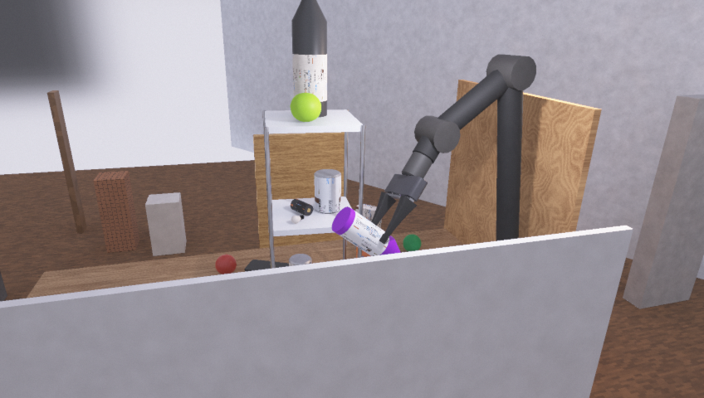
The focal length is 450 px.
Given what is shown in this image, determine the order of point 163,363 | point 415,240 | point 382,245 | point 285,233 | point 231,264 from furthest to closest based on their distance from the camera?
1. point 415,240
2. point 231,264
3. point 285,233
4. point 382,245
5. point 163,363

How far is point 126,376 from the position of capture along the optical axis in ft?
2.60

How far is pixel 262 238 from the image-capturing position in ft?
9.19

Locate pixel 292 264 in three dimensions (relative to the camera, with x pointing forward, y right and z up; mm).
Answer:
(1285, -169, -188)

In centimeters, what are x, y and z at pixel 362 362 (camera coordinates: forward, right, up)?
(93.3, 2.1, -33.8)

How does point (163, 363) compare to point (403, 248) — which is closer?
point (163, 363)

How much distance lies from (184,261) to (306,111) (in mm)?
797

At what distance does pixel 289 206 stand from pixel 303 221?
0.12 metres

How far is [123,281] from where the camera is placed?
143.0cm

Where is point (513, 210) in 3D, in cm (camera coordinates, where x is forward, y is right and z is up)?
(122.3, 43.7, -3.0)

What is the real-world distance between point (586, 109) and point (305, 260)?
2.725ft

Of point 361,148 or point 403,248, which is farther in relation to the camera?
point 403,248

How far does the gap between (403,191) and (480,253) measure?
24.4 centimetres

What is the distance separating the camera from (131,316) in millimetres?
757

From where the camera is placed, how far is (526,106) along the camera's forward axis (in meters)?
1.31

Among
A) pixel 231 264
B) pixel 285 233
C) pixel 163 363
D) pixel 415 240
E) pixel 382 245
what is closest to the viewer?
pixel 163 363

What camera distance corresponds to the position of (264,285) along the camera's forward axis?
31.78 inches

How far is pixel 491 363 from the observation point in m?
1.04

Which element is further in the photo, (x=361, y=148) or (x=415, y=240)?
(x=415, y=240)

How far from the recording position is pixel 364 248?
1059 mm

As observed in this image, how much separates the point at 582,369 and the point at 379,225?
0.76 m

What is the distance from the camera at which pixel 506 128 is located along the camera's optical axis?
1.13m

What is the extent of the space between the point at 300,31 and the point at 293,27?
2.5cm
